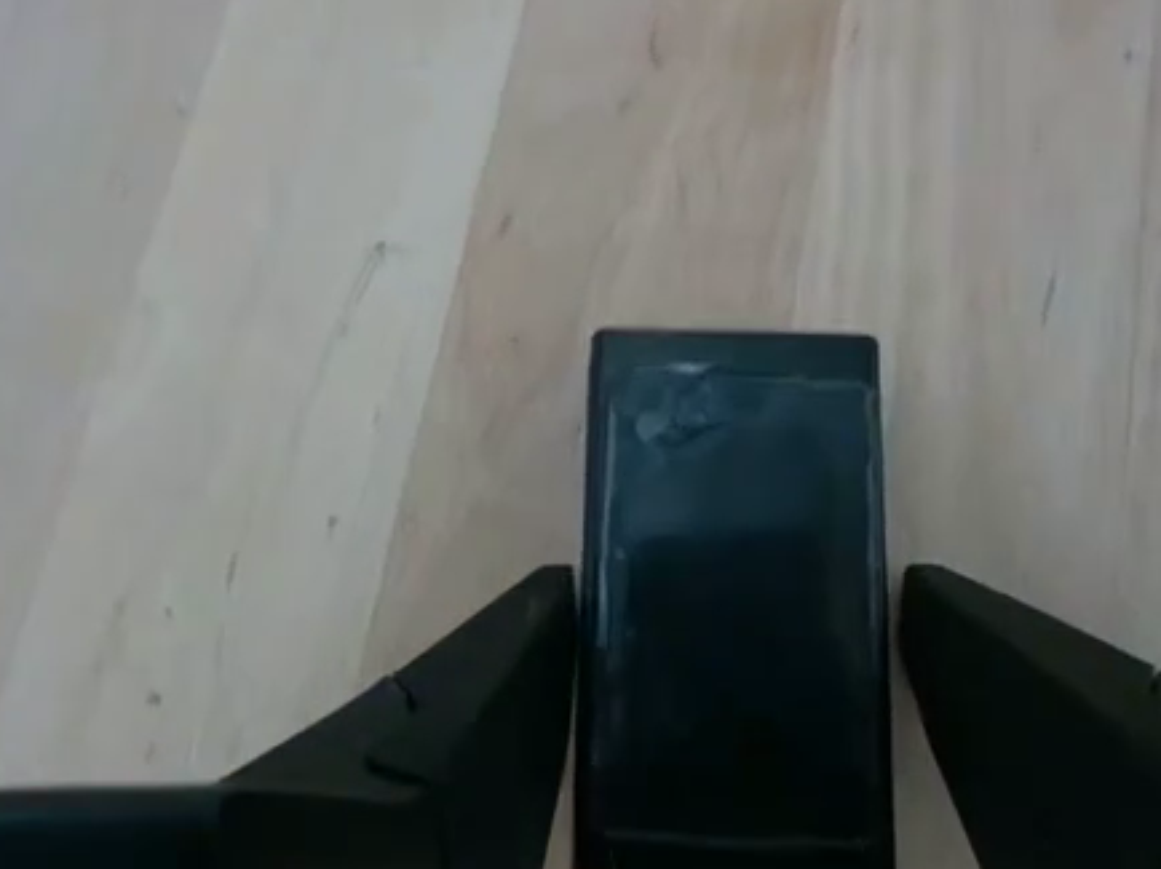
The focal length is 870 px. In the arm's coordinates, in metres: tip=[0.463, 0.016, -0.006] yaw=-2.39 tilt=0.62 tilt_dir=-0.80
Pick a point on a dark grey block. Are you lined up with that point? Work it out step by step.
Dark grey block: at (734, 608)
Going straight down, the gripper lands at: (734, 593)
Gap right in the image ≈ -0.001 m
Gap up in the image ≈ -0.003 m
Image right, in the arm's axes = (cos(yaw), sin(yaw)) = (cos(-2.39), sin(-2.39)) = (-0.731, -0.683)
Image up, in the arm's axes = (-sin(yaw), cos(yaw)) = (0.683, -0.731)
Move = gap right * image right + gap up * image up = -0.001 * (-0.731, -0.683) + (-0.003) * (0.683, -0.731) = (-0.001, 0.003) m
Target = tip + move = (0.463, 0.016) + (-0.001, 0.003) = (0.462, 0.019) m
Length of the move = sqrt((-0.001)^2 + 0.003^2) = 0.003 m
Lined up (within 0.02 m)? 0.003 < 0.02, so yes
